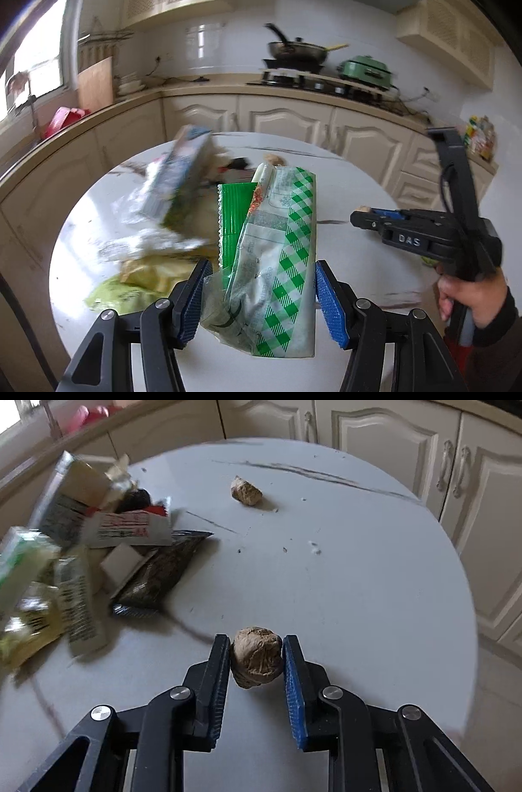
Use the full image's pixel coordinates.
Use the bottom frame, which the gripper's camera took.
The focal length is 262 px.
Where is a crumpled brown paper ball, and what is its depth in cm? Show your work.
Position in the image: (257, 657)
Endpoints: (256, 626), (256, 686)
Span in pixels = 686 - 626 = 60 px
True span ≈ 2.7 cm
Depth = focal length · true span / span in pixels = 262 · 2.7 / 60 = 11.8 cm
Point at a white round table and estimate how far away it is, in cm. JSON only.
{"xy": [362, 610], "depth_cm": 14.7}
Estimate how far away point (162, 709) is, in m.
0.067
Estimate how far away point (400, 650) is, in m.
0.124
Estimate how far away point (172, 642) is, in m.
0.153
